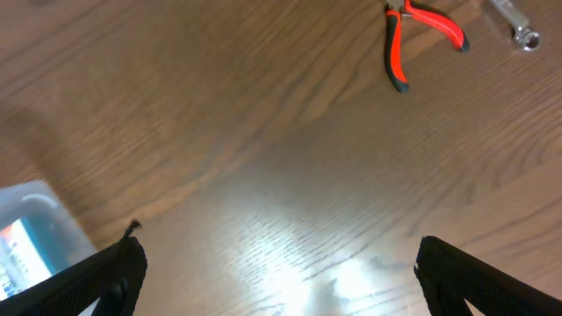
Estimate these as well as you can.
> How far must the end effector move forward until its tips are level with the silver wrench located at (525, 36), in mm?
237 mm
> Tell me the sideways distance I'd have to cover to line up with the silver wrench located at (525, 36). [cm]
right 24.5 cm
